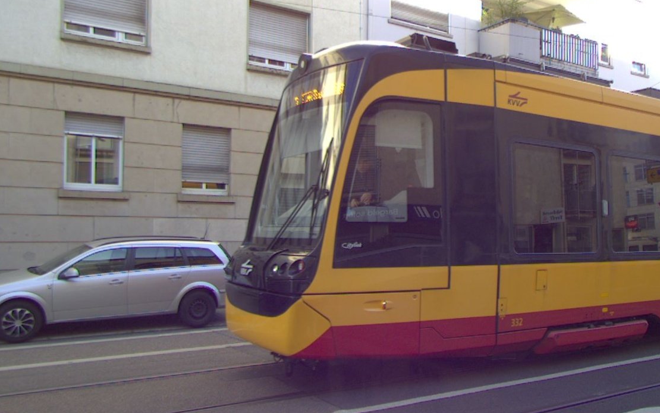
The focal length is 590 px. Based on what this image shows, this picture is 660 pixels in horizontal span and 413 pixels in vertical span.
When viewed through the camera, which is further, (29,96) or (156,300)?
(29,96)

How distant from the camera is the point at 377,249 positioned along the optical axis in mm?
5580

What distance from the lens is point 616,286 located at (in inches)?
274

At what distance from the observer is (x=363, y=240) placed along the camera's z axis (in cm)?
561

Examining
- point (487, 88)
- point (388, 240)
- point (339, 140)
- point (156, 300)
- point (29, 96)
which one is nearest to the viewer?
point (388, 240)

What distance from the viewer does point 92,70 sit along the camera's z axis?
13396 millimetres

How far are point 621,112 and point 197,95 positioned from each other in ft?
33.5

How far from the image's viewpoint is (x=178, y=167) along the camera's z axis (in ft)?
47.7

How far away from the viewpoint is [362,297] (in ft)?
18.2

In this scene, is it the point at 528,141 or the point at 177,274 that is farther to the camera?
the point at 177,274

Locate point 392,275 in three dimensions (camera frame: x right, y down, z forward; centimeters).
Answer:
(61, 64, 559)

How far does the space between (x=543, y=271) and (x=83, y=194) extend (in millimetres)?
10455

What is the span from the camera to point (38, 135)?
42.6 feet

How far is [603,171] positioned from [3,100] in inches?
459

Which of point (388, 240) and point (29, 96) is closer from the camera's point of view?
point (388, 240)

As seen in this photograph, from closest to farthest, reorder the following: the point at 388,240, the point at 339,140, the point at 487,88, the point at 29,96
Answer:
the point at 388,240 → the point at 487,88 → the point at 339,140 → the point at 29,96

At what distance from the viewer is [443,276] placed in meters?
5.77

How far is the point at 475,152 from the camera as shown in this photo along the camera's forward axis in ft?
19.6

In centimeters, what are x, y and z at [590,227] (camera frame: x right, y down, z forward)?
(369, 28, 797)

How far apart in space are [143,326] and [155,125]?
18.1 feet

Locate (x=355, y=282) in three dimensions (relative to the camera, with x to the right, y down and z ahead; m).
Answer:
(0.25, 0.69, 5.50)

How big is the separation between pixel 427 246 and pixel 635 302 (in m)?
3.22

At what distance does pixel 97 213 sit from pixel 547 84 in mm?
10391
